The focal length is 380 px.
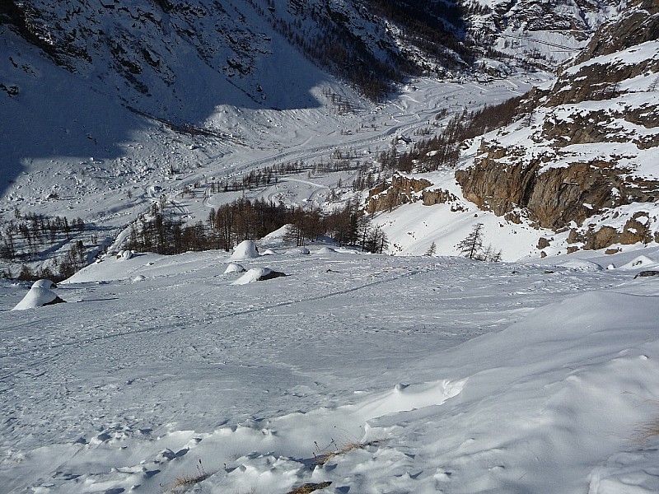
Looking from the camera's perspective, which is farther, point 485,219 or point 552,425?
point 485,219

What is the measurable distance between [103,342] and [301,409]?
896 centimetres

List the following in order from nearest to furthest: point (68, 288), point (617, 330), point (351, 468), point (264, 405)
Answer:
1. point (351, 468)
2. point (617, 330)
3. point (264, 405)
4. point (68, 288)

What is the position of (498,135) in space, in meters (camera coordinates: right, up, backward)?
(28.95, 19.09, -64.75)

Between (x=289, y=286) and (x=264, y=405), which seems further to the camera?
(x=289, y=286)

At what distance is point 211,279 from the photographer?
24078mm

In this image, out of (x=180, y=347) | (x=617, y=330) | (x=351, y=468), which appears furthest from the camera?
(x=180, y=347)

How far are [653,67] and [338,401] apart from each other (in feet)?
215

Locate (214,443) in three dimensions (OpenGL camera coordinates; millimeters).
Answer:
(-1678, -2868, -5527)

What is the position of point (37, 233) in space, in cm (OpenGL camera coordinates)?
(-4900, 228, -6353)

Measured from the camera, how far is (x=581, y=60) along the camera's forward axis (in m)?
65.5

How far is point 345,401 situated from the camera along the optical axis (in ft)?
20.0

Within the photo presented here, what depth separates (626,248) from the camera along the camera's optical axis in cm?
3075

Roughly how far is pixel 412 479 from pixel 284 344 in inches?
294

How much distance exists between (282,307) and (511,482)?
13.1 meters

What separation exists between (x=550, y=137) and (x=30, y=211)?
284 ft

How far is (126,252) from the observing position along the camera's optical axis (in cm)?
4247

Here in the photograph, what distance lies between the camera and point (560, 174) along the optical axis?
146 feet

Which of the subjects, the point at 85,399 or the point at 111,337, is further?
the point at 111,337

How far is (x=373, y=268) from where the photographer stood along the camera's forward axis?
22562 mm

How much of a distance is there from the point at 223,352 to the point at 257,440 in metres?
5.19

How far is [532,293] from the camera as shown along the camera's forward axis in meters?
13.2

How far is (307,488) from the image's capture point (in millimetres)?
3781
